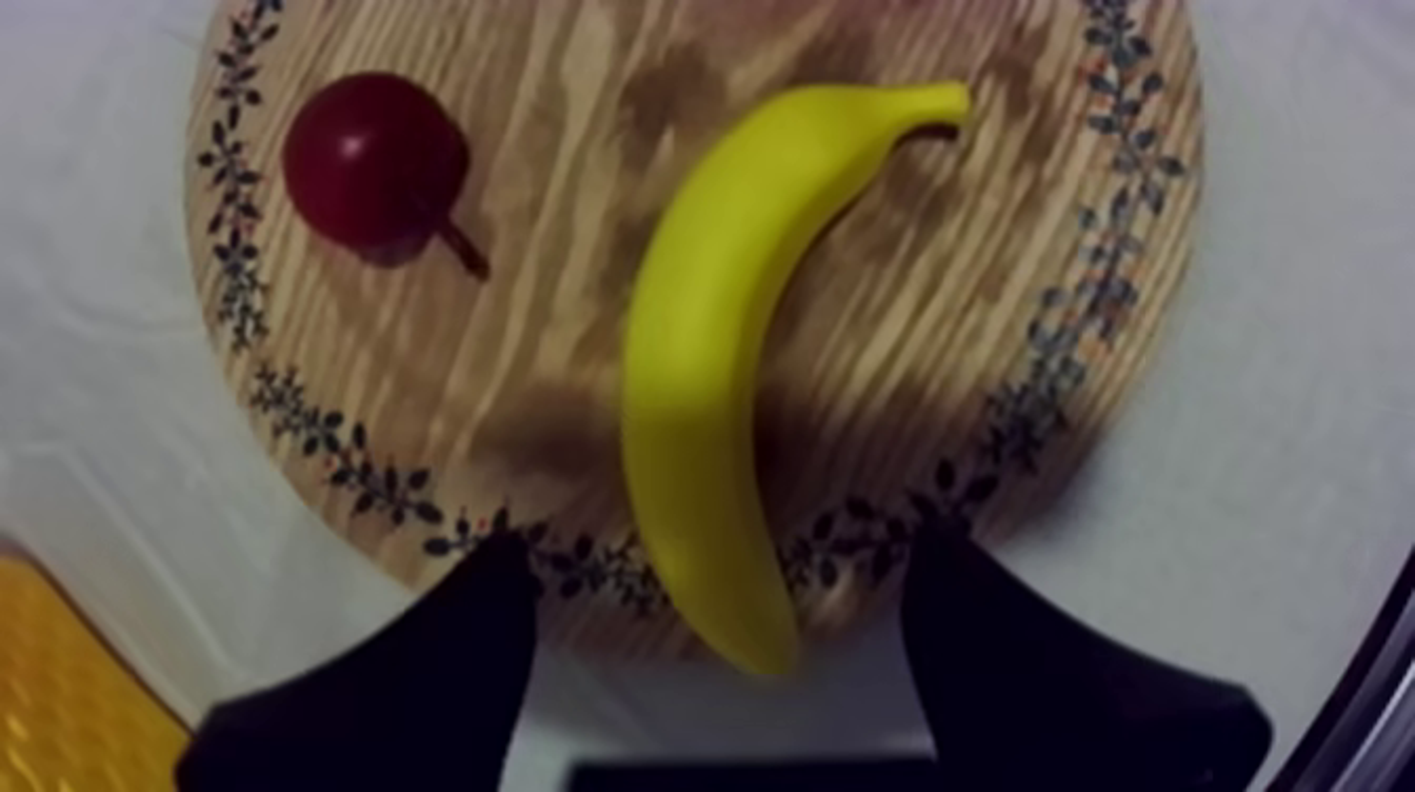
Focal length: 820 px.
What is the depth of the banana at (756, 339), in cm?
20.6
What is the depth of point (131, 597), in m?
0.276
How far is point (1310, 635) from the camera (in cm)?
20.1
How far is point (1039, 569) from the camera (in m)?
0.216
